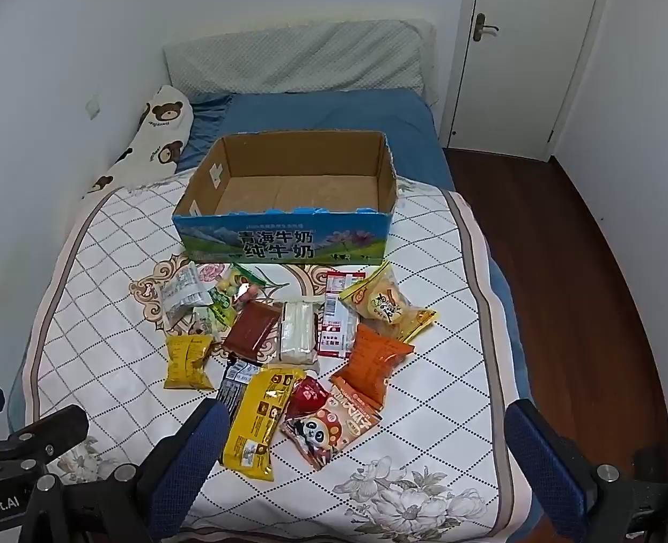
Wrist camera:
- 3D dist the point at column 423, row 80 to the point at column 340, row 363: 1924 mm
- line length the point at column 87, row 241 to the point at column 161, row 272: 242 mm
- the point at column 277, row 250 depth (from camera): 535 mm
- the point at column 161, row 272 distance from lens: 541 mm
